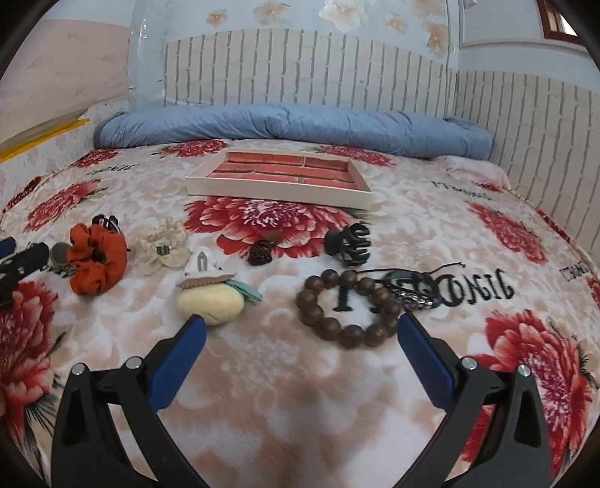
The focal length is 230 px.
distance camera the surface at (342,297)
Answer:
Around 221 mm.
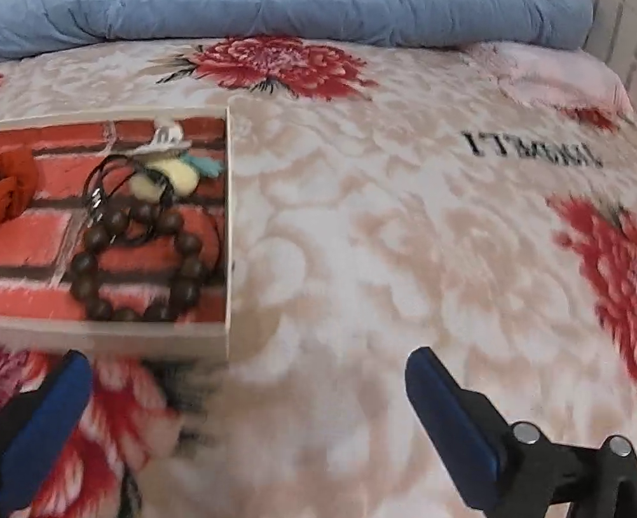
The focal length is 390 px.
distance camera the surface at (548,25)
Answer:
Around 589 mm.
